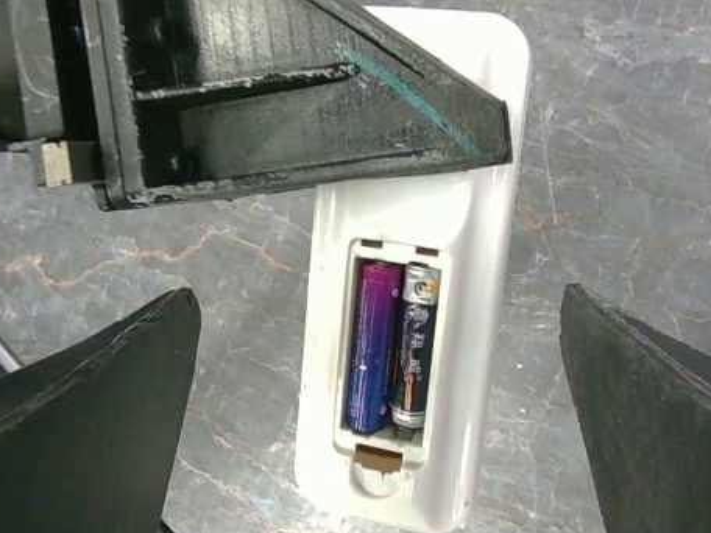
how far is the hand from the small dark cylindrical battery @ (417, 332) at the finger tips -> 1.8 cm
